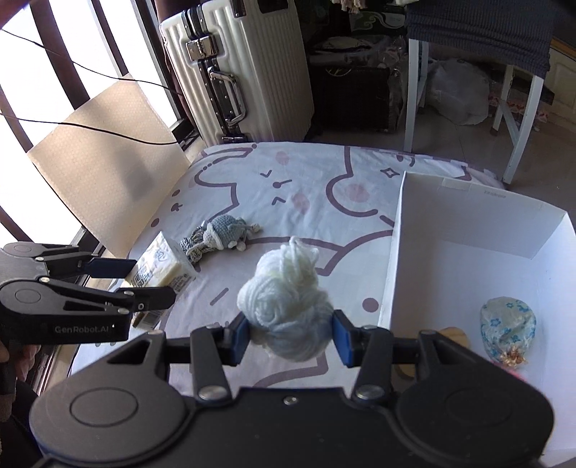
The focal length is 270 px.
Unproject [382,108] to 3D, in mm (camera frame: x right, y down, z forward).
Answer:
(294, -453, 753)

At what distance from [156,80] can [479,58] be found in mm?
1235

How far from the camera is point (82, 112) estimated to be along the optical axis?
1.189ft

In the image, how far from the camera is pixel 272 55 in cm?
49.6

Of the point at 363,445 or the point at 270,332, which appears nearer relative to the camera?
the point at 363,445

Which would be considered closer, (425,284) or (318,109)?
(425,284)

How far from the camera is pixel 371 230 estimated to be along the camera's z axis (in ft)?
1.290

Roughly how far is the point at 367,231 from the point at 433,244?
10.2cm

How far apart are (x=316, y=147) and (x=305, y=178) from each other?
0.091 meters

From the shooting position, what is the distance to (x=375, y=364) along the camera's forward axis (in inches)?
2.65

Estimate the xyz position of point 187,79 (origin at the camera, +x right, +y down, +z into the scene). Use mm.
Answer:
(-246, -397, 506)

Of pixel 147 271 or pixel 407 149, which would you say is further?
pixel 407 149

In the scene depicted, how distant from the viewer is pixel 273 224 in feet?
1.419

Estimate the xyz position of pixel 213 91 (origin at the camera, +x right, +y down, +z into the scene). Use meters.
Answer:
(-0.180, -0.359, 0.522)

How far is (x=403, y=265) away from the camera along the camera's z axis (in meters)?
0.346

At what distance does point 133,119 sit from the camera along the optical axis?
0.473m

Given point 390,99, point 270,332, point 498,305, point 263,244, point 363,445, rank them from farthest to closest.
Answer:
1. point 390,99
2. point 263,244
3. point 498,305
4. point 270,332
5. point 363,445

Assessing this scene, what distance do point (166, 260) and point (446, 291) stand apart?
0.341m

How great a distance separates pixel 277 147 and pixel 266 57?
0.213 metres

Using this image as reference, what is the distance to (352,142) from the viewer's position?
830 millimetres

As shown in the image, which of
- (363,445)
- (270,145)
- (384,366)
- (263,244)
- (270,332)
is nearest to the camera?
(363,445)

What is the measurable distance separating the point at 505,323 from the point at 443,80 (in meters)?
0.954

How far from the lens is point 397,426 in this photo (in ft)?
0.141
